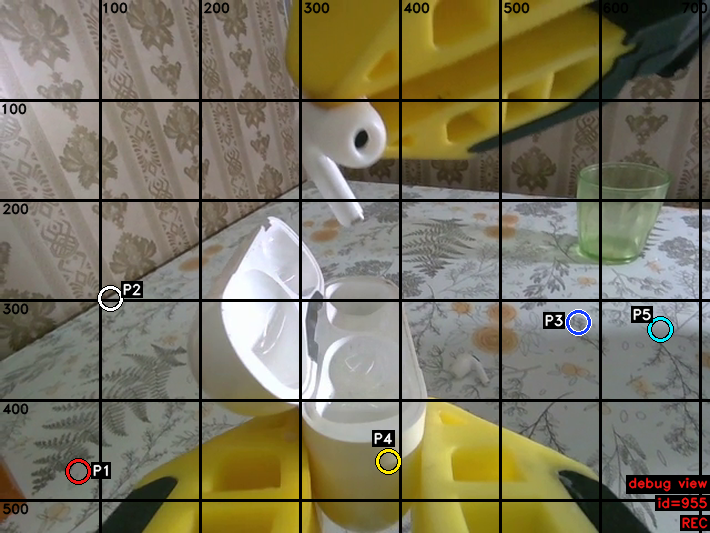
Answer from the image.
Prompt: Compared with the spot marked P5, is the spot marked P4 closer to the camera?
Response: Yep.

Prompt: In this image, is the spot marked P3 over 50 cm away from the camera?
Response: Nope.

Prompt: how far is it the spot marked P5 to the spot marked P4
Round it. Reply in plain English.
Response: The spot marked P5 and the spot marked P4 are 40 cm apart.

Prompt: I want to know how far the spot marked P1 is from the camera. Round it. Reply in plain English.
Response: Relative to the camera, the spot marked P1 sits at a depth of 31 cm.

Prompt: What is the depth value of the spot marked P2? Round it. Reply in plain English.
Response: The z-distance from the camera to the spot marked P2 is 53 cm.

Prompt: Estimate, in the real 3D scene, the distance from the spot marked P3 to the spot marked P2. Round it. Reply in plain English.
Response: The 3D distance between the spot marked P3 and the spot marked P2 comes to 53 cm.

